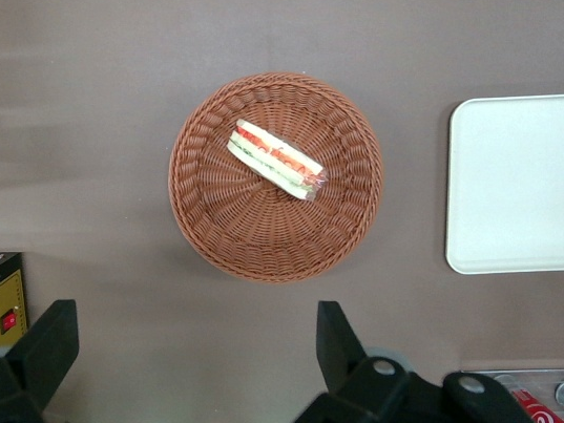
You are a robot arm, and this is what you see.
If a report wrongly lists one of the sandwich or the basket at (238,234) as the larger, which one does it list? The sandwich.
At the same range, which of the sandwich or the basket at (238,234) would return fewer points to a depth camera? The sandwich.
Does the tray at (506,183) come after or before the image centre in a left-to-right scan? After.
